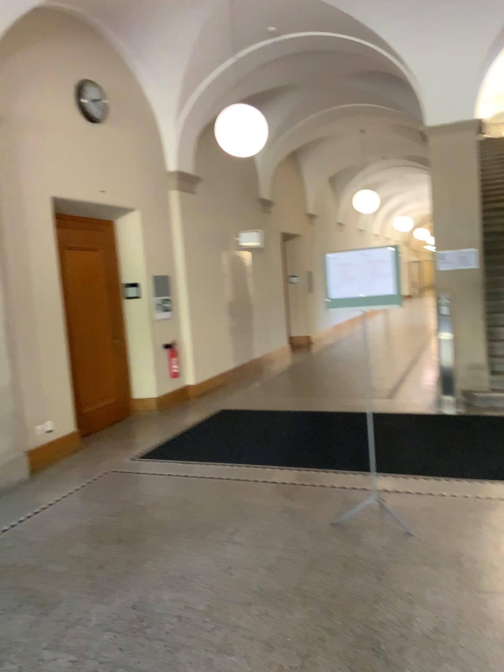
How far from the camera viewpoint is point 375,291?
11.9 ft

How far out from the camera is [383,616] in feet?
8.77

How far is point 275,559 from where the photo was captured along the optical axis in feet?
10.8

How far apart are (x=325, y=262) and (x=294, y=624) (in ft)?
6.92

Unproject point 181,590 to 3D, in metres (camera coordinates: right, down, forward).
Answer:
(-0.37, 1.41, 3.02)

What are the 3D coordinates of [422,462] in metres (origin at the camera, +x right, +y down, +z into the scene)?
(1.43, 1.11, 4.67)

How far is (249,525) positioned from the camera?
376 centimetres

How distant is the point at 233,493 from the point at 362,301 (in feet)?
5.92

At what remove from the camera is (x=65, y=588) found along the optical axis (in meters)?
3.13

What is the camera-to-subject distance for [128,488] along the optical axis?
457 centimetres

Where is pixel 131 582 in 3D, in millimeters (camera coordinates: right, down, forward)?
(-666, 1416, 3133)

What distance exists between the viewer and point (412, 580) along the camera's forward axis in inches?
117

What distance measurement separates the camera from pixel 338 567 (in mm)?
3141

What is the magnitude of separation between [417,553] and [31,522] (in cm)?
267

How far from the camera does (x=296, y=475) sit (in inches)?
182
